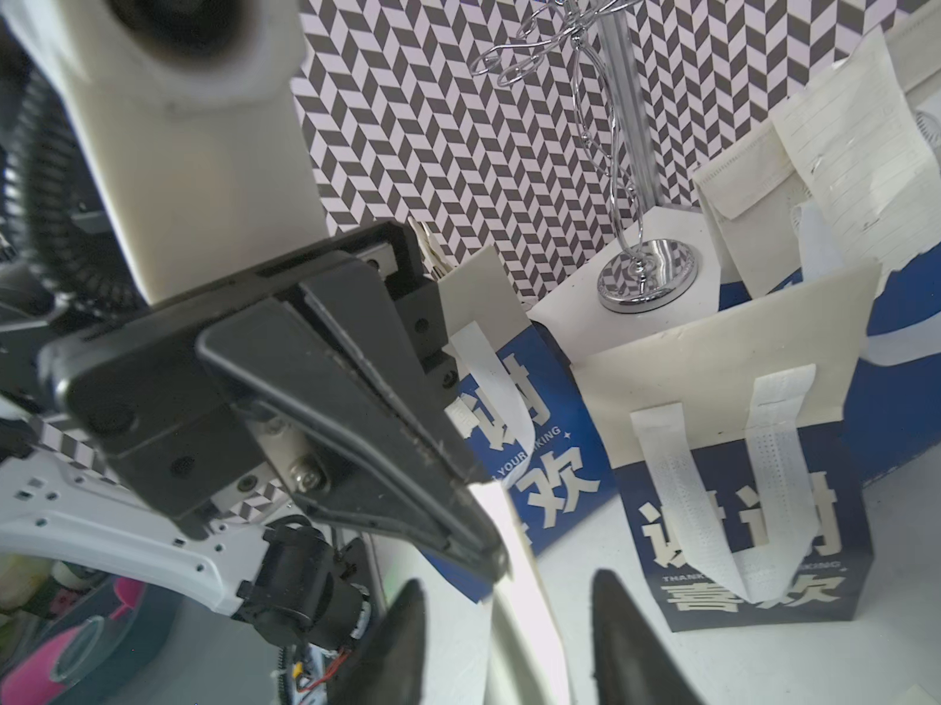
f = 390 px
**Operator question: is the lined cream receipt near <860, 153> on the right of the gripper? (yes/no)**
Yes

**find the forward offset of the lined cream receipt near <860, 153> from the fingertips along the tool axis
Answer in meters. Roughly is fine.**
Something like 0.20 meters.

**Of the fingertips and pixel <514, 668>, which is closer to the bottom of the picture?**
Pixel <514, 668> is nearer the bottom of the picture than the fingertips.

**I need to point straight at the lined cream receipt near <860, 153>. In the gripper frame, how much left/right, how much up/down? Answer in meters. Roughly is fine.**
It's 0.22 meters right and 0.09 meters up.

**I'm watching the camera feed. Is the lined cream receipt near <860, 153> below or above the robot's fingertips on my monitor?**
In the shot, the lined cream receipt near <860, 153> is above the robot's fingertips.

